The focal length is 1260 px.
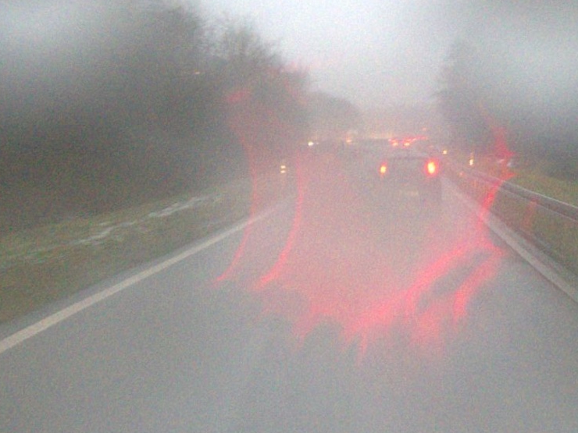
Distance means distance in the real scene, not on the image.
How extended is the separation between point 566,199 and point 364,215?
15.2 ft

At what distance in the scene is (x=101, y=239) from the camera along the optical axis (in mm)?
23304

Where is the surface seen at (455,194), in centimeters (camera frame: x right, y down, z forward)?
(389, -49, 2960)

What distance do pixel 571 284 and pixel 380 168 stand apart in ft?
46.9

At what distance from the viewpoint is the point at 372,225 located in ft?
97.2

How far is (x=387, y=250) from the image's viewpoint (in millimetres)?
29791

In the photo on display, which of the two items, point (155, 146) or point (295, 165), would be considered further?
point (155, 146)

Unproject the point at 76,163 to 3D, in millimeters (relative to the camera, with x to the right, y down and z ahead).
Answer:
(-6409, -1544, 37955)

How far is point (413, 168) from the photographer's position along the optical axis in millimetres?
29713

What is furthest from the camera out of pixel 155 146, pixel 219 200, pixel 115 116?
pixel 155 146

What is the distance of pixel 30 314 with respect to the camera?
12247 millimetres

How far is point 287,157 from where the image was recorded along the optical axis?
149 feet

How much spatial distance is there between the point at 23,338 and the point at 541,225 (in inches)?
601

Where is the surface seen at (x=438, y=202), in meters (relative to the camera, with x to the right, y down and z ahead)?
(3.49, -0.32, 29.66)

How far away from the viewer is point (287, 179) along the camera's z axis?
4558cm

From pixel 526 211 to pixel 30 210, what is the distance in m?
12.7

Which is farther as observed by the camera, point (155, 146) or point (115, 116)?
point (155, 146)

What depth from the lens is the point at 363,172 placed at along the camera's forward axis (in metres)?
29.8

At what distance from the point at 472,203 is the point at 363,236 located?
2640mm

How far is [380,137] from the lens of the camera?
29.8 meters

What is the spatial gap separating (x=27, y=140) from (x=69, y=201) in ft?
11.0

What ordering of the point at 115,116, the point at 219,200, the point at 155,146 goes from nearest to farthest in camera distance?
the point at 219,200 < the point at 115,116 < the point at 155,146
